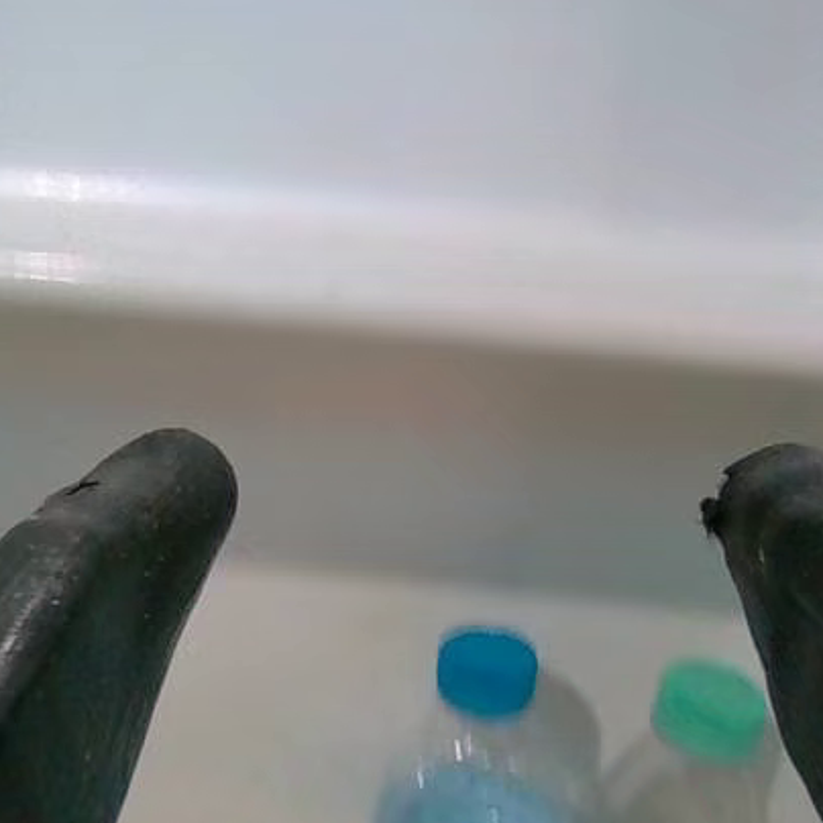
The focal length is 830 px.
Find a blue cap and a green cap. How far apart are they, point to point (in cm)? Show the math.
Blue cap: at (483, 665), depth ≈ 21.7 cm
Green cap: at (711, 711), depth ≈ 21.0 cm
Gap in the image plane ≈ 5.8 cm
Depth gap = 21.7 - 21.0 = 0.7 cm
Total distance = √(gap in the image plane² + depth gap²) = √(5.8² + 0.7²) = 5.8 cm
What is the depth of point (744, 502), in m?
0.094
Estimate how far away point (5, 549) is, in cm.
7.5
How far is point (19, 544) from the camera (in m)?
0.073
